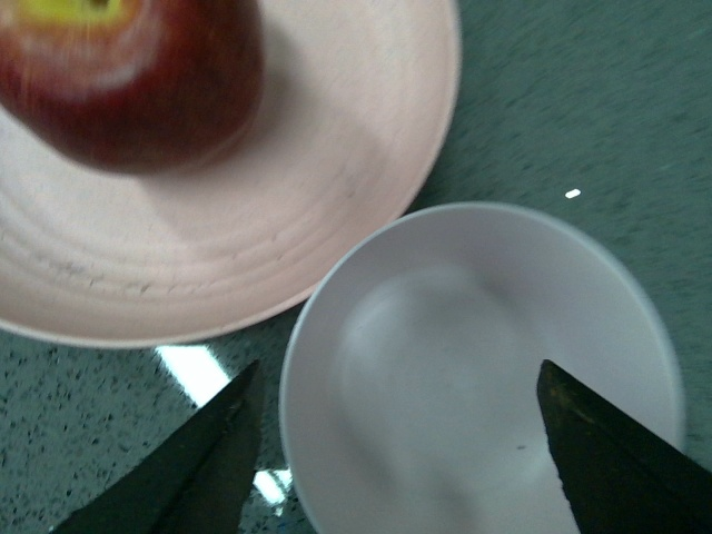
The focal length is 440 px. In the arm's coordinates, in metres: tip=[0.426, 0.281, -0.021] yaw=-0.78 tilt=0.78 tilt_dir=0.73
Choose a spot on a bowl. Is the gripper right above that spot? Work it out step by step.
Bowl: pixel (335, 290)
Where the gripper would land: (365, 378)
Error right in the image ≈ -0.013 m
Error up in the image ≈ 0.024 m
Image right, in the arm's axes = (cos(yaw), sin(yaw)) = (cos(-0.78), sin(-0.78)) = (0.711, -0.703)
Image up, in the arm's axes = (-sin(yaw), cos(yaw)) = (0.703, 0.711)
Move = error right · image right + error up · image up = -0.013 · (0.711, -0.703) + 0.024 · (0.703, 0.711) = (0.008, 0.026) m
Target = tip + move = (0.426, 0.281) + (0.008, 0.026) = (0.434, 0.307) m
Distance to move = √(0.008² + 0.026²) = 0.027 m
Lined up (within 0.02 m)? 0.027 ≥ 0.02, so no
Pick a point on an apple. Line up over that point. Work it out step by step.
Apple: pixel (132, 77)
Where the gripper would land: (365, 378)
Error right in the image ≈ -0.067 m
Error up in the image ≈ 0.072 m
Image right, in the arm's axes = (cos(yaw), sin(yaw)) = (cos(-0.78), sin(-0.78)) = (0.711, -0.703)
Image up, in the arm's axes = (-sin(yaw), cos(yaw)) = (0.703, 0.711)
Move = error right · image right + error up · image up = -0.067 · (0.711, -0.703) + 0.072 · (0.703, 0.711) = (0.003, 0.098) m
Target = tip + move = (0.426, 0.281) + (0.003, 0.098) = (0.429, 0.379) m
Distance to move = √(0.003² + 0.098²) = 0.098 m
Already lined up (within 0.02 m)? 0.098 ≥ 0.02, so no
